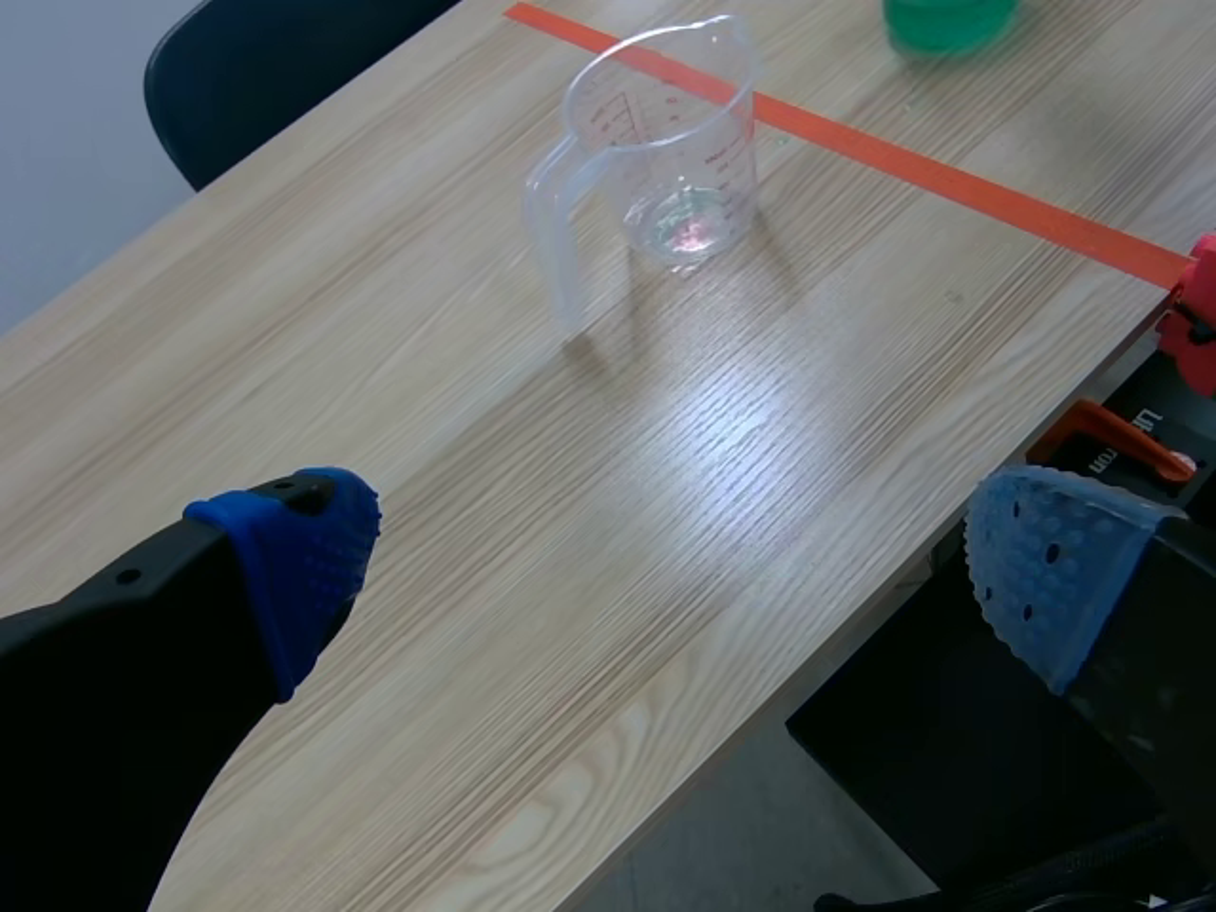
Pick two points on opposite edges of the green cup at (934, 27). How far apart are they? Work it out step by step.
Physical size: about 6.4 cm
Edges: (888, 27), (1006, 27)
Apparent size = 1006 - 888 = 118 px
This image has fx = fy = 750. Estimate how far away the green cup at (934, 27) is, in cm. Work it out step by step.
Distance from the camera = focal length * physical size / apparent size = 750 * 6.4 / 118 = 40.7 cm
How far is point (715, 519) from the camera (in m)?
0.317
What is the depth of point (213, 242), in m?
0.547
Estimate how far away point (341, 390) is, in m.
0.424
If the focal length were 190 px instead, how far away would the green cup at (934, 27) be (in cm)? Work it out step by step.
Distance from the camera = focal length * physical size / apparent size = 190 * 6.4 / 118 = 10.3 cm
